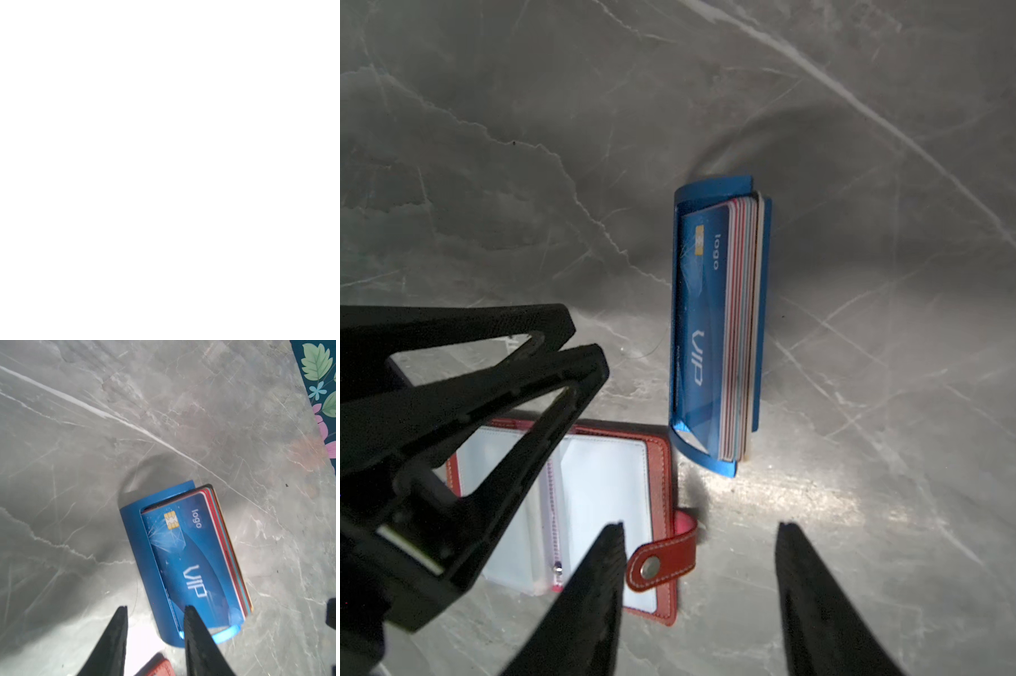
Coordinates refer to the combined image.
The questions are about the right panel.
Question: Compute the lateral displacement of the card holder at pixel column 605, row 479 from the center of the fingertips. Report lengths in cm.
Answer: left by 5.1

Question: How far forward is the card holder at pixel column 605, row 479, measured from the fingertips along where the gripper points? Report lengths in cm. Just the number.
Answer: 9.7

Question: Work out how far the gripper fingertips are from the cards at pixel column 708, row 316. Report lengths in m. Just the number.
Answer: 0.078

